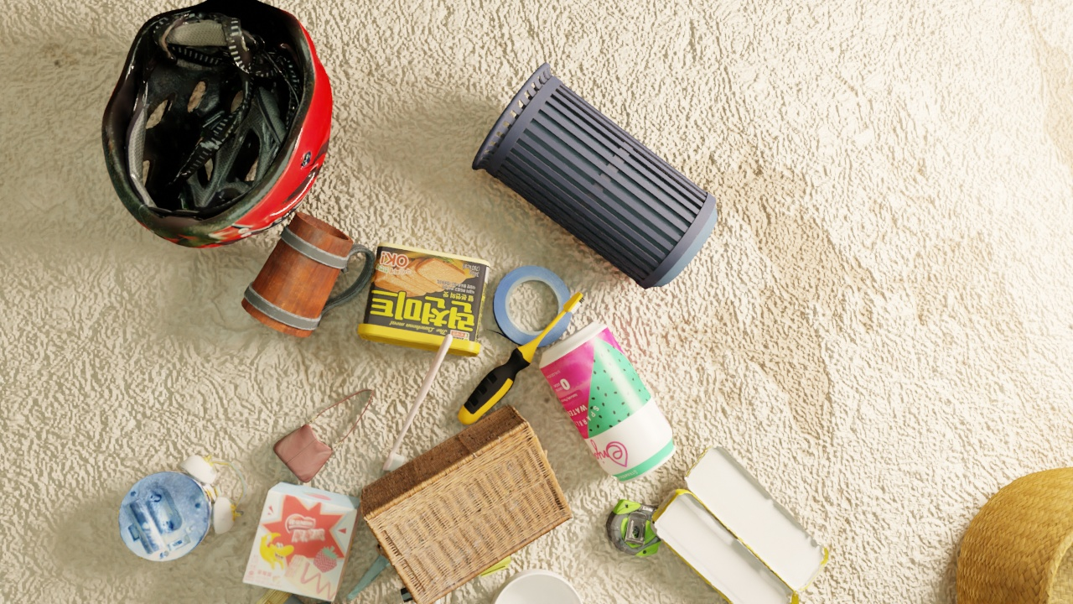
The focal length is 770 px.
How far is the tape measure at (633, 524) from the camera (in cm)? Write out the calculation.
Edge pixels: (633, 501), (633, 555)
True size ≈ 6.1 cm
Size in the image = 555 - 501 = 54 px
Depth = focal length × true size / size in the image = 770 × 6.1 / 54 = 87.0 cm
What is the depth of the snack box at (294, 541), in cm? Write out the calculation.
Edge pixels: (312, 487), (286, 593)
True size ≈ 11.3 cm
Size in the image = √((312 - 286)² + (593 - 487)²) = 109 px
Depth = focal length × true size / size in the image = 770 × 11.3 / 109 = 79.8 cm
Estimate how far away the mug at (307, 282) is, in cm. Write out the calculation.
Edge pixels: (339, 229), (275, 330)
True size ≈ 12.8 cm
Size in the image = √((339 - 275)² + (330 - 229)²) = 120 px
Depth = focal length × true size / size in the image = 770 × 12.8 / 120 = 82.1 cm
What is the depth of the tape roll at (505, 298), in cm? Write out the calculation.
Edge pixels: (540, 266), (540, 346)
True size ≈ 9.2 cm
Size in the image = 346 - 266 = 80 px
Depth = focal length × true size / size in the image = 770 × 9.2 / 80 = 88.5 cm
